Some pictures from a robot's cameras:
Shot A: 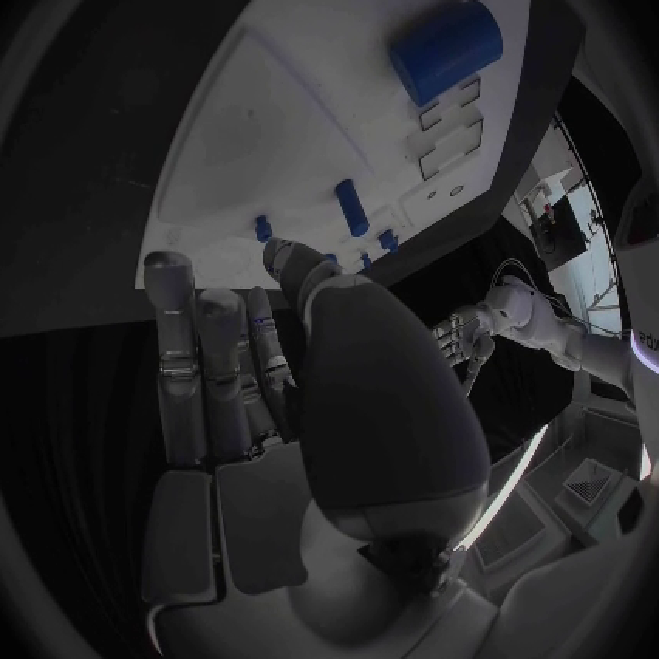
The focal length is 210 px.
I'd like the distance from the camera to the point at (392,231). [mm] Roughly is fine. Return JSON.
{"value_mm": 287}

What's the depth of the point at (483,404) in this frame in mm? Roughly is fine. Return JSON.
{"value_mm": 1030}

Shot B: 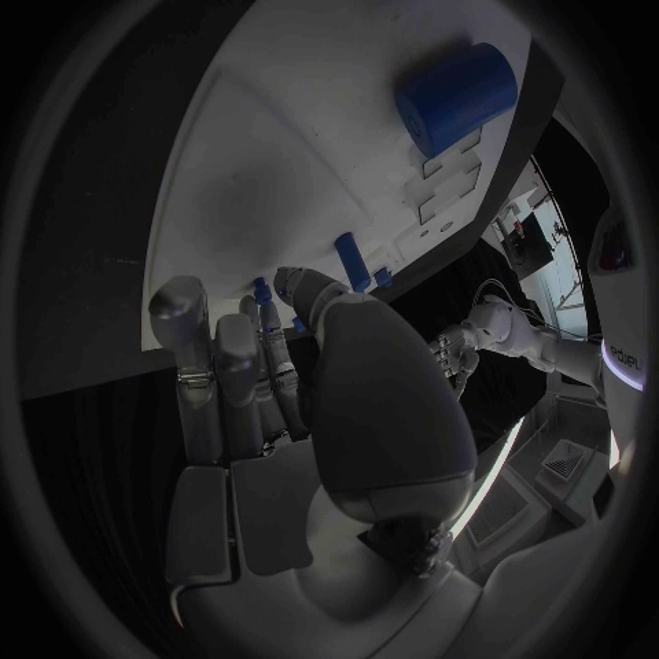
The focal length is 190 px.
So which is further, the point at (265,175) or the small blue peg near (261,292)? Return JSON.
{"value": "small blue peg near (261,292)"}

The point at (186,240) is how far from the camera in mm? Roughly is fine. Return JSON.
{"value_mm": 70}

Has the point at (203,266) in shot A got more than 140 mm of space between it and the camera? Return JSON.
{"value": true}

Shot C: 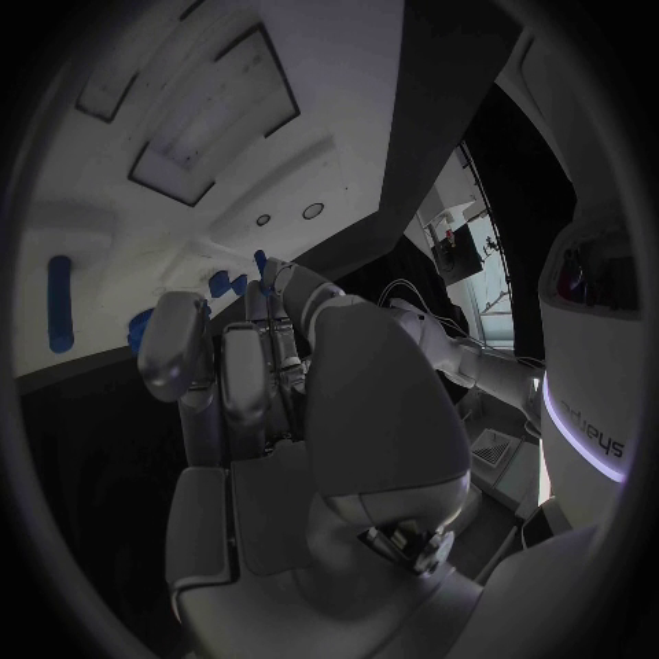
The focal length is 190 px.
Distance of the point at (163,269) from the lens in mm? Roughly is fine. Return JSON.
{"value_mm": 121}

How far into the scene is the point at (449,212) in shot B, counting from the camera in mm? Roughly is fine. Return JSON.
{"value_mm": 188}

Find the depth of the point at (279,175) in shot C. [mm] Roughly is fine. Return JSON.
{"value_mm": 106}

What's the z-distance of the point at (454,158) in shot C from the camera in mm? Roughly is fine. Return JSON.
{"value_mm": 1116}

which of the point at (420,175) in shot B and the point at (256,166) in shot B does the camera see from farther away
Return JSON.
{"value": "point at (420,175) in shot B"}

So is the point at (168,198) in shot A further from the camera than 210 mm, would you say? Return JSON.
{"value": false}

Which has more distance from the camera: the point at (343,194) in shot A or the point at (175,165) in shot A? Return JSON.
{"value": "point at (343,194) in shot A"}

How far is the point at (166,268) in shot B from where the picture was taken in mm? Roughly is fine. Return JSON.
{"value_mm": 74}

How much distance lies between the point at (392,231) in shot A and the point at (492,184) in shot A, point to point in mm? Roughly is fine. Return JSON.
{"value_mm": 221}

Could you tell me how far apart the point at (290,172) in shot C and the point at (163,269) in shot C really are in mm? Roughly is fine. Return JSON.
{"value_mm": 124}

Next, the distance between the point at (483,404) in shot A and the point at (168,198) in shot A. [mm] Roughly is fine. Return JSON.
{"value_mm": 1447}

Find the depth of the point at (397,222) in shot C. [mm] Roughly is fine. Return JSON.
{"value_mm": 351}

